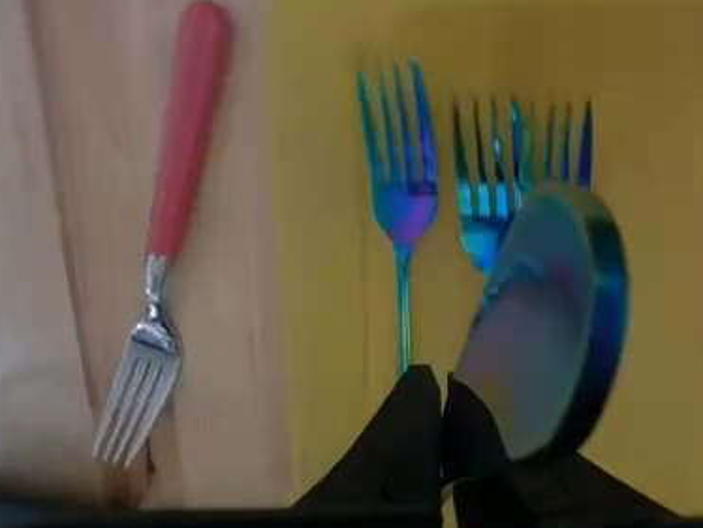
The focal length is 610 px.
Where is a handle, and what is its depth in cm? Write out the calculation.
Pixel: (202, 38)
Edge pixels: (167, 257), (210, 2)
Apparent span = sqrt((210 - 167)**2 + (257 - 2)**2) = 259 px
Real span ~ 10.0 cm
Depth = focal length * real span / apparent span = 610 * 10.0 / 259 = 23.6 cm
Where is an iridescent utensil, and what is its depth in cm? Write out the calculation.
Pixel: (403, 185)
Edge pixels: (378, 220), (434, 213)
Apparent span = sqrt((434 - 378)**2 + (220 - 213)**2) = 56 px
Real span ~ 2.1 cm
Depth = focal length * real span / apparent span = 610 * 2.1 / 56 = 22.9 cm
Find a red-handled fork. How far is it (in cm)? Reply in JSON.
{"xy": [149, 367], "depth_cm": 27.6}
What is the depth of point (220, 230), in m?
0.251
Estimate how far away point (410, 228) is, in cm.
22.8
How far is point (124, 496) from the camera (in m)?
0.308
